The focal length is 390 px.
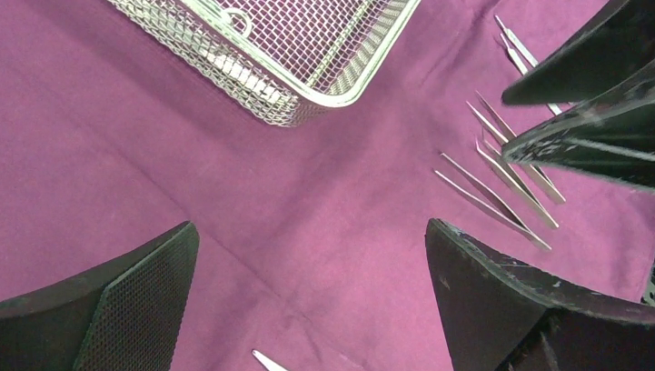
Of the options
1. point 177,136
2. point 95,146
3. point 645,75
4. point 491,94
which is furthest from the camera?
point 491,94

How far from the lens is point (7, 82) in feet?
0.647

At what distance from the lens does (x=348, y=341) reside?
0.839ft

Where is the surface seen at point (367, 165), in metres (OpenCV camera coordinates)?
(0.028, -0.014, 0.286)

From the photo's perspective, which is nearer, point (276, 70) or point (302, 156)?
point (276, 70)

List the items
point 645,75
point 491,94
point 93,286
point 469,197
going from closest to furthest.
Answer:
point 93,286 < point 645,75 < point 469,197 < point 491,94

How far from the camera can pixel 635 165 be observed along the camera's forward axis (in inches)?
8.00

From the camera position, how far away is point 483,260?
0.103 m

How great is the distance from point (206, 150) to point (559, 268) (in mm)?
319

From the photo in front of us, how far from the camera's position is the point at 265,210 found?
0.811ft

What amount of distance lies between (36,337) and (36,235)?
16.6 centimetres

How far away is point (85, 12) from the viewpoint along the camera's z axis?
22.0cm

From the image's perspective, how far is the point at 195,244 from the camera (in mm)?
144

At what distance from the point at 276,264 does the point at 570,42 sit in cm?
21.5

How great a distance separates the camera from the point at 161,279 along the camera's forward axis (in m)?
0.110

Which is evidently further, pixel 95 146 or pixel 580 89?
pixel 580 89

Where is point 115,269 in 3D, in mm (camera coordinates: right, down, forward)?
(-51, 20, 93)

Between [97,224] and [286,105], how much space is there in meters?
0.120

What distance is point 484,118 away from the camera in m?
0.349

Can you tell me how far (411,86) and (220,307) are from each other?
220mm

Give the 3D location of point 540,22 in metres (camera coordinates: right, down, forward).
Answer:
(0.222, -0.171, 0.414)
